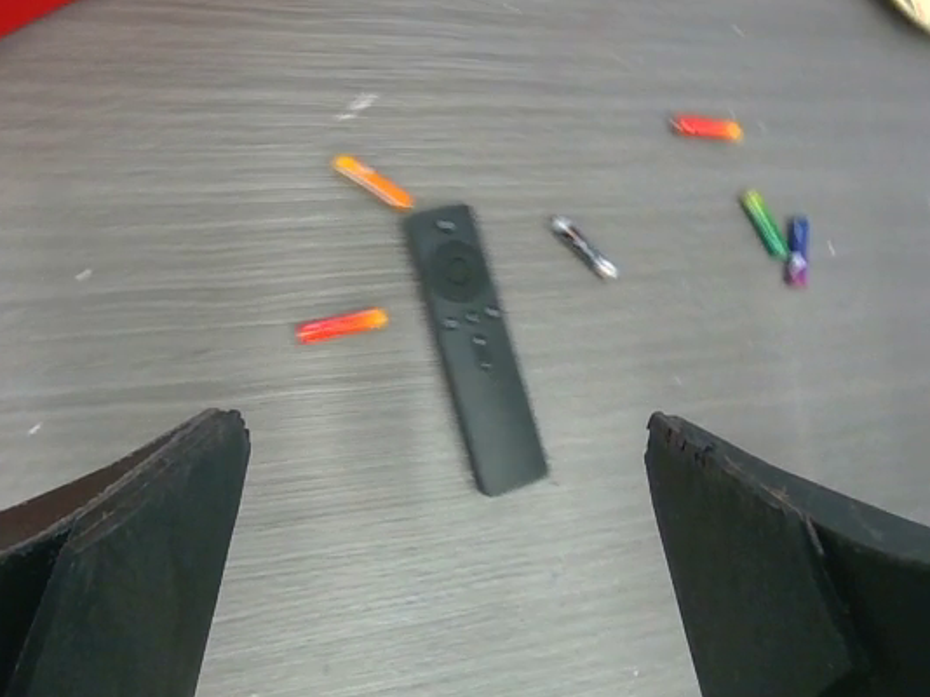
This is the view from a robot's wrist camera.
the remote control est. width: 4 cm
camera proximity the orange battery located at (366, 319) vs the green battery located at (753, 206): the orange battery
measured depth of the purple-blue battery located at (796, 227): 42 cm
